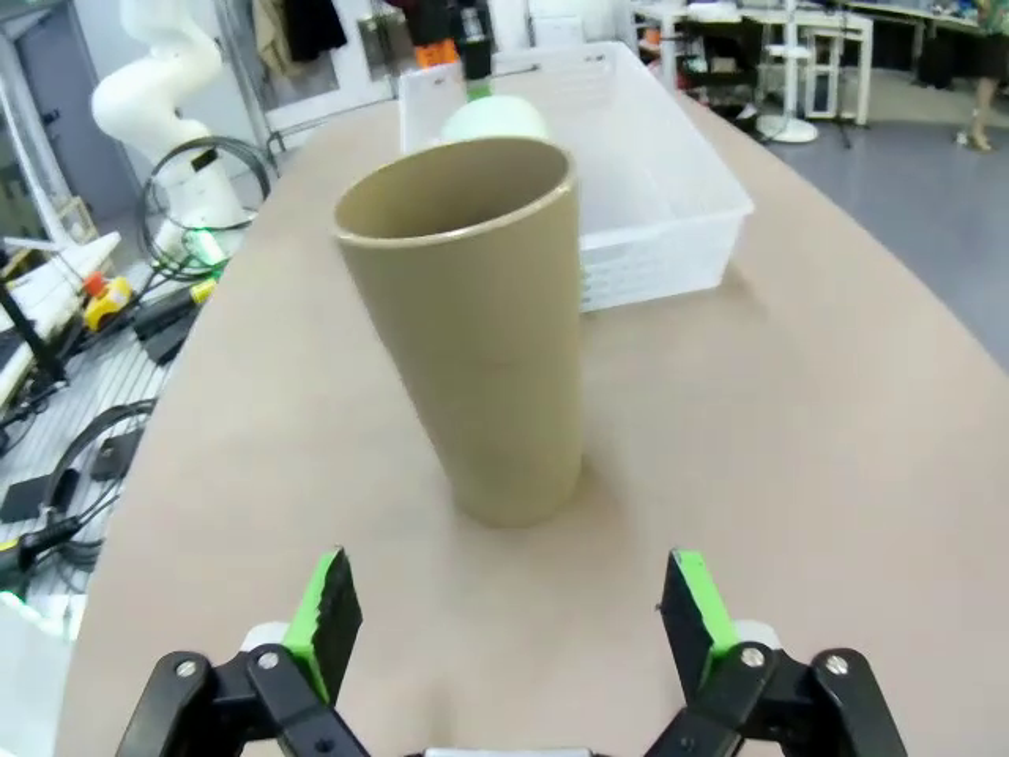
(1) In a left-to-right mirrored copy of this picture, which half holds the part of the basket at [670, 196]: right or left?
Solution: left
(2) Which vertical rule-of-thirds line is the basket at [670, 196] farther from: left or right?
Solution: left
